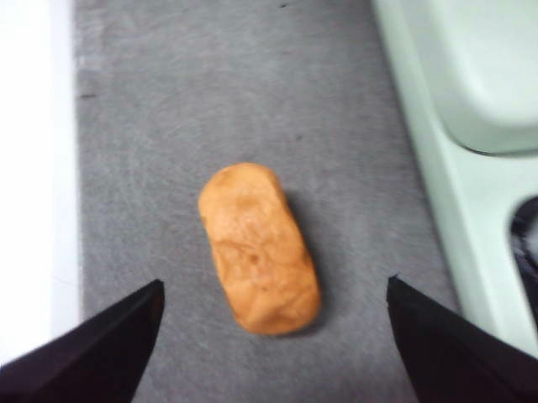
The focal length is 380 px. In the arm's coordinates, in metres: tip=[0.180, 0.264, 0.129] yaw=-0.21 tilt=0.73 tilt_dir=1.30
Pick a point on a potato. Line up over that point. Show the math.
Potato: pixel (262, 260)
Spot straight below the gripper: (267, 308)
Gap right in the picture: about -0.004 m
Gap up in the picture: about 0.022 m
Picture right, in the arm's axes = (cos(yaw), sin(yaw)) = (cos(-0.21), sin(-0.21)) = (0.978, -0.208)
Picture up, in the arm's axes = (-sin(yaw), cos(yaw)) = (0.208, 0.978)
Move = gap right * picture right + gap up * picture up = -0.004 * (0.978, -0.208) + 0.022 * (0.208, 0.978) = (0.001, 0.022) m
Target = tip + move = (0.180, 0.264) + (0.001, 0.022) = (0.181, 0.286) m
Distance to move = sqrt(0.001^2 + 0.022^2) = 0.022 m
Already lined up (within 0.02 m)? 0.022 >= 0.02, so no
